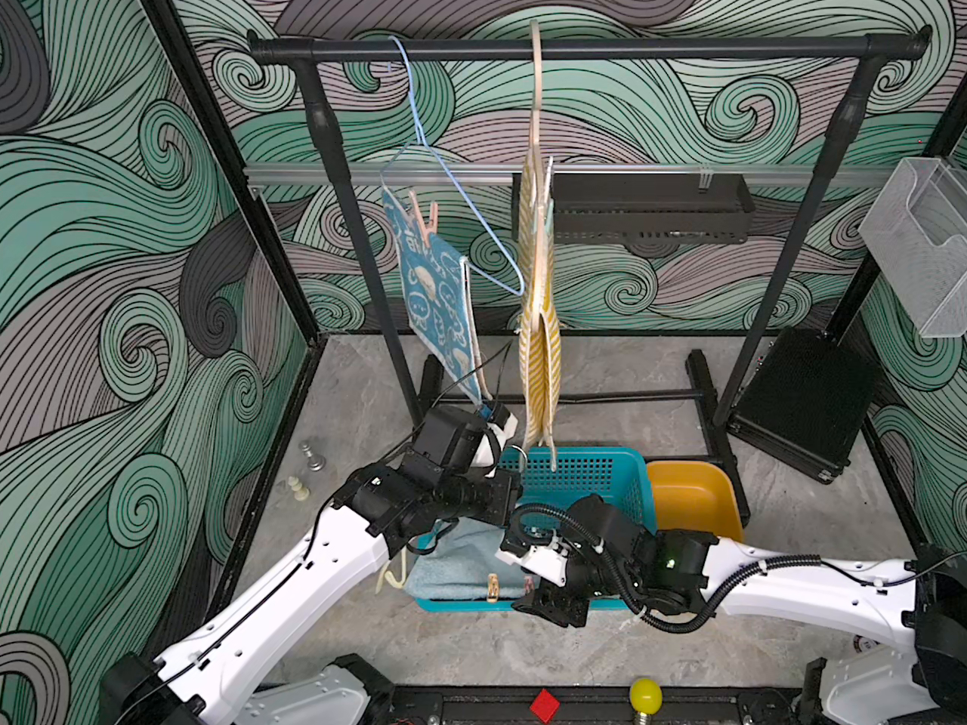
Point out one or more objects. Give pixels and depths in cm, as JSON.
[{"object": "silver chess pawn", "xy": [316, 463], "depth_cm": 100.4}]
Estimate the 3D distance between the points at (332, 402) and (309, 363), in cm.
18.8
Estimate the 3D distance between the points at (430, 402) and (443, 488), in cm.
49.4
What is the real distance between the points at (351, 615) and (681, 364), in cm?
78.6
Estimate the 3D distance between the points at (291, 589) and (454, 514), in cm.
20.1
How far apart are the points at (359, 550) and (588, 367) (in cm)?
76.1
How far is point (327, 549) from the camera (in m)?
0.48
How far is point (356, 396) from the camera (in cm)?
112.6
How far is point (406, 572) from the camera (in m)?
0.76
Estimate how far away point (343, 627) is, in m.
0.83
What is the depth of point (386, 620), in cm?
84.2
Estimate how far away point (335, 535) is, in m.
0.49
